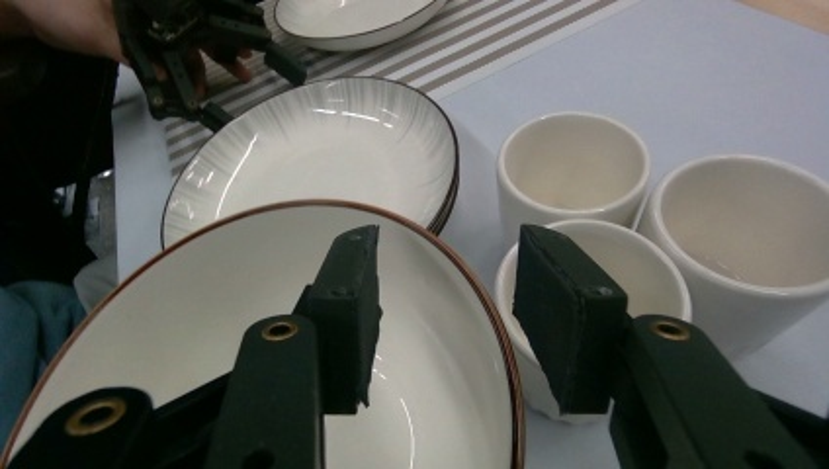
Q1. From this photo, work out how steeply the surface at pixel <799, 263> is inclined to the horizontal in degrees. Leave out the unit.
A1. 86

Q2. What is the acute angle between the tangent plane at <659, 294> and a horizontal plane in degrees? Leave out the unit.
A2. 74

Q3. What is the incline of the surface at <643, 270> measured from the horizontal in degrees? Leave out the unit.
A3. 72

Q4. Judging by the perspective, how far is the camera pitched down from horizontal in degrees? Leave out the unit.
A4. 53

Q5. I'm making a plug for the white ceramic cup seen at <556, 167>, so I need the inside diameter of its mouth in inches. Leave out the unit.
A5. 2

